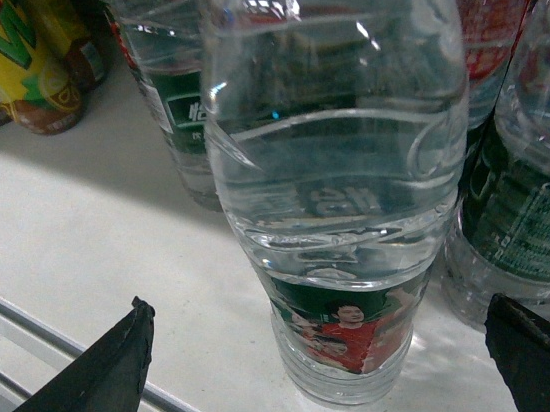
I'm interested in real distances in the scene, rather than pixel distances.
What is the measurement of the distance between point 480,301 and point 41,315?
10.42 inches

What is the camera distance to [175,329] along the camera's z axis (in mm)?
238

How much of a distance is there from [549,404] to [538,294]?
0.108 m

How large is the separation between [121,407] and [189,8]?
17.0 cm

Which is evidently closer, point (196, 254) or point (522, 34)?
point (522, 34)

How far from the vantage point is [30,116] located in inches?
14.26

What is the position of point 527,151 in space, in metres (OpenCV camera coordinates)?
(0.086, -0.018, 0.134)

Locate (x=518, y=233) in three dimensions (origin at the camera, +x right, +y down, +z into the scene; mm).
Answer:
(93, 11, 151)

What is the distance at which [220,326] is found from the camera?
236 mm

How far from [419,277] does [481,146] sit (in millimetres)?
89

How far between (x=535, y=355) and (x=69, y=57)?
17.02 inches

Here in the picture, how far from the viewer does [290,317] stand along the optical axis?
11.4cm

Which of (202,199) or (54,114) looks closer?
(202,199)

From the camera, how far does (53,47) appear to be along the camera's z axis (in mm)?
372

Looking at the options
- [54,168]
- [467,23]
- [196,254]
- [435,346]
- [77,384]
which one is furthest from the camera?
[54,168]

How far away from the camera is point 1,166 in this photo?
0.366 metres

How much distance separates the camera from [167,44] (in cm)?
20.1

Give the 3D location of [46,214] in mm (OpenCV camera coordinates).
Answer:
(-183, 7, 318)

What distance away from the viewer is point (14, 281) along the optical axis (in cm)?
27.9

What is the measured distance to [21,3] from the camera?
32.5cm

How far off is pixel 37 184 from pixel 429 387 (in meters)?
0.338

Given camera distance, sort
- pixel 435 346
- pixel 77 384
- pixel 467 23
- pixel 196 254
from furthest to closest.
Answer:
pixel 196 254 → pixel 435 346 → pixel 467 23 → pixel 77 384

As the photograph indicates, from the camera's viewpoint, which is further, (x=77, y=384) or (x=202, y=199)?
(x=202, y=199)
